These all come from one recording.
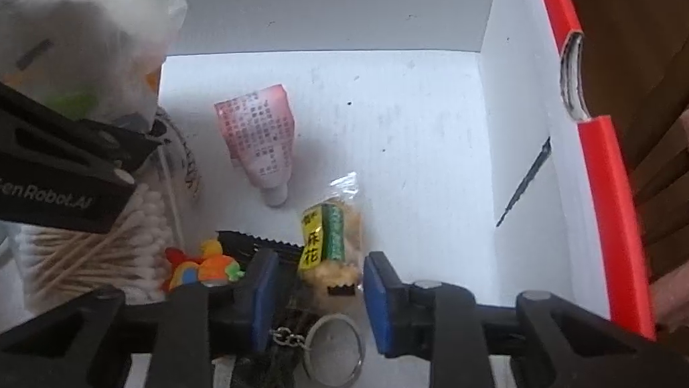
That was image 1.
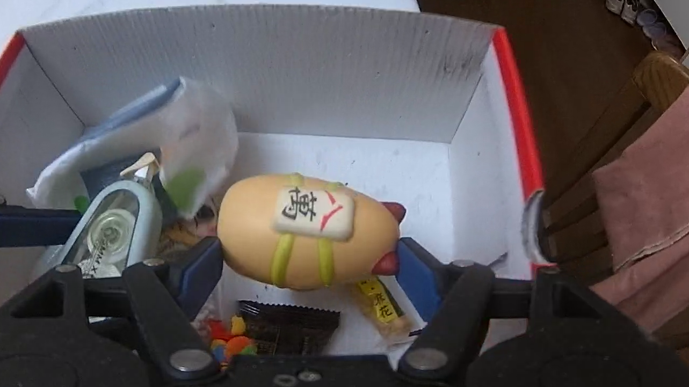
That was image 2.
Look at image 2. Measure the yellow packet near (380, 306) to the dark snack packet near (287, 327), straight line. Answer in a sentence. The estimated distance from the dark snack packet near (287, 327) to the yellow packet near (380, 306) is 5.0 cm.
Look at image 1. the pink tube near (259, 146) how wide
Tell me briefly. The pink tube near (259, 146) is roughly 2.7 cm across.
